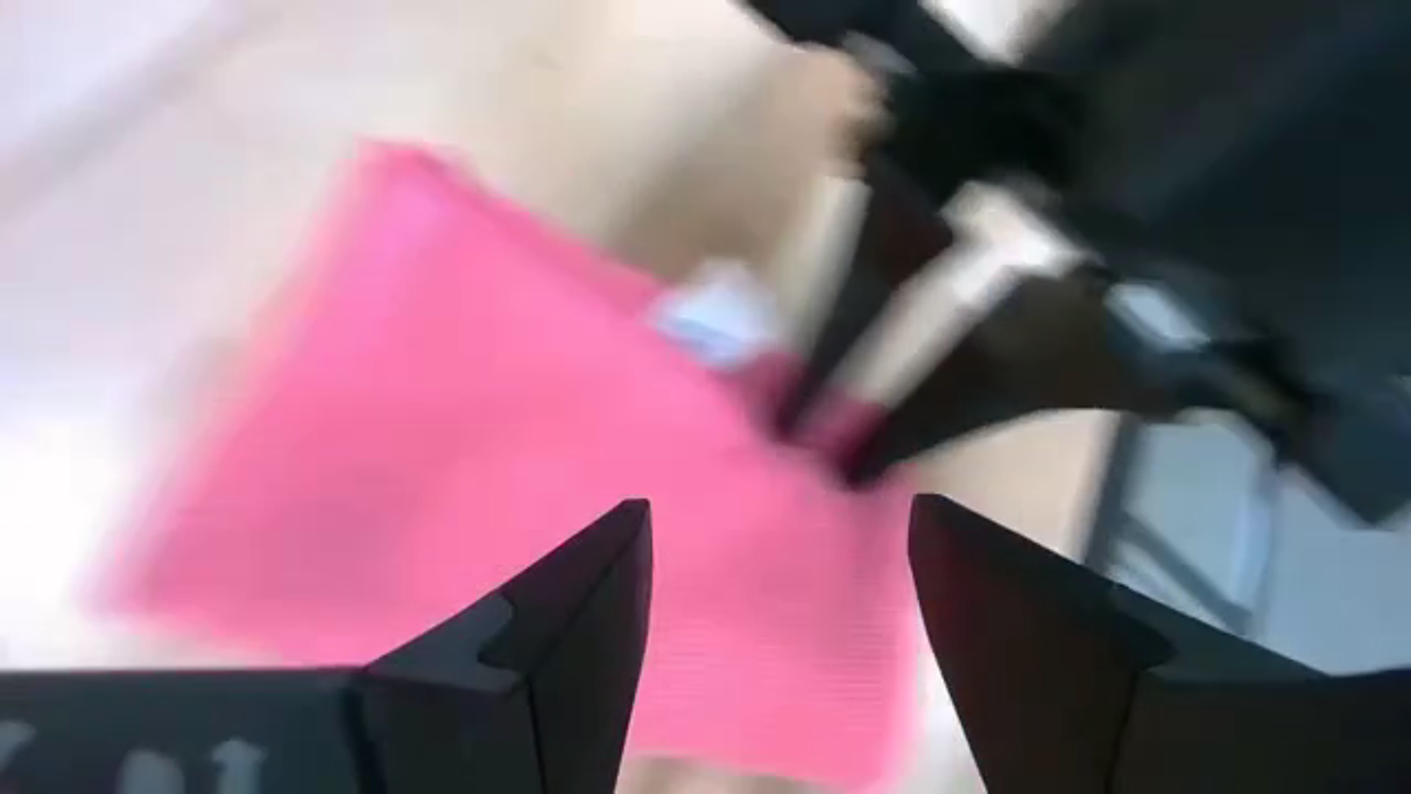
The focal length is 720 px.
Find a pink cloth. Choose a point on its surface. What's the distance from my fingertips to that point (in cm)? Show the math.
Where the fingertips would meet: at (777, 528), depth ≈ 11.0 cm
Pink cloth: at (468, 404), depth ≈ 15.6 cm
Ahead = object depth - fingertip depth = 15.6 - 11.0 = 4.6 cm
Right of the fingertips ≈ -6.3 cm
Down from the fingertips ≈ -1.9 cm
Distance = sqrt(ahead^2 + right^2 + down^2) = sqrt(4.6^2 + (-6.3)^2 + (-1.9)^2) = 8.0 cm
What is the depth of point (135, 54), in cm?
14.2
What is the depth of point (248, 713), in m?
0.035
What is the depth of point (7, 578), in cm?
11.7
